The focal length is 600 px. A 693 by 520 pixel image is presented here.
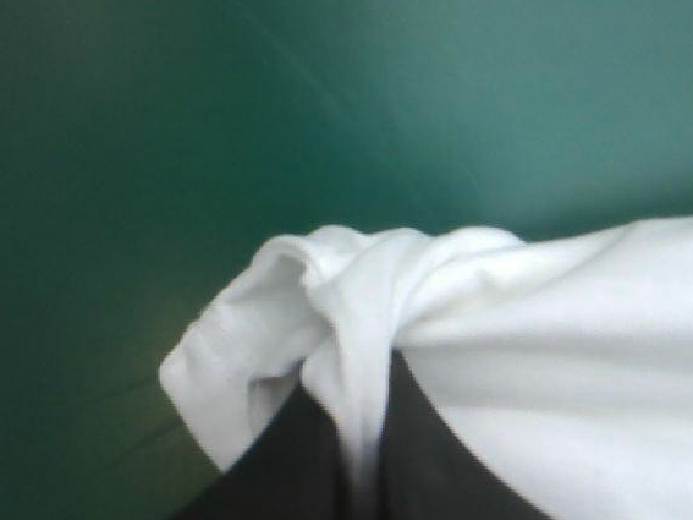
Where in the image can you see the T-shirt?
[555,334]

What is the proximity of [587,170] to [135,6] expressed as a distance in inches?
4.91

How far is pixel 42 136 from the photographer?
16.7cm

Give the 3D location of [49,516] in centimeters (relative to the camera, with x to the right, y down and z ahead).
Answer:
(-8.5, 7.3, 18.0)

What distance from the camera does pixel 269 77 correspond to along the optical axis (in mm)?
157

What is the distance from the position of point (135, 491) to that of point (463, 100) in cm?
14.0

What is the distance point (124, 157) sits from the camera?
16.5 cm

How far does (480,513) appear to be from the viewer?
0.07m

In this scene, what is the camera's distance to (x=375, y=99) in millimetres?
155

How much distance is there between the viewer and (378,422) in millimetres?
89

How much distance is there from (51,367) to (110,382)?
0.69 inches

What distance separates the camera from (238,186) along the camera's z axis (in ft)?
0.53

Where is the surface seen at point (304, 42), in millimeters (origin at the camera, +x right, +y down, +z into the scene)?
(-11, -57, 155)

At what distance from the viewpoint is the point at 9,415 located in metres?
0.18

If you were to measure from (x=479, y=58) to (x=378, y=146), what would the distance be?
1.32 inches
